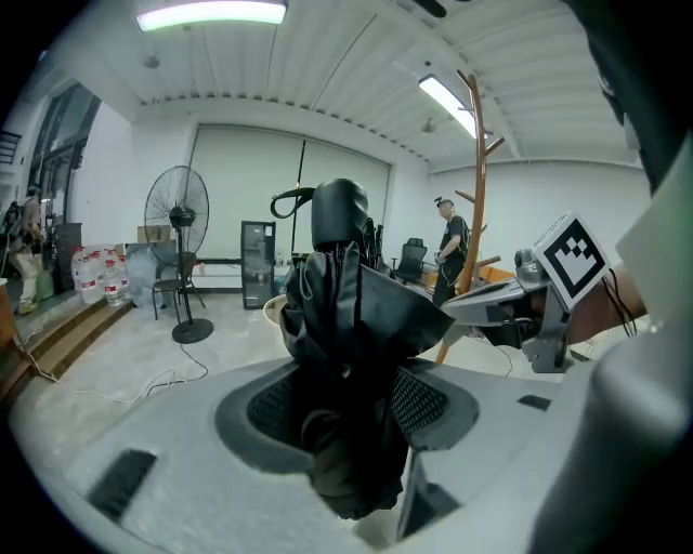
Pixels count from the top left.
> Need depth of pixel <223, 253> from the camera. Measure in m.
It's 2.199 m away.
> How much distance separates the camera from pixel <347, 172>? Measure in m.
Roughly 2.712 m from the viewpoint.
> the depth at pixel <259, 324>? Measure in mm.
1594 mm from the camera.
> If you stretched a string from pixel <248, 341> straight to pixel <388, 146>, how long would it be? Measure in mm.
About 3804 mm apart.
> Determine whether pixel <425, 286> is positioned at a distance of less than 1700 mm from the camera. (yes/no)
no
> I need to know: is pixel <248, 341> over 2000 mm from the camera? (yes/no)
no
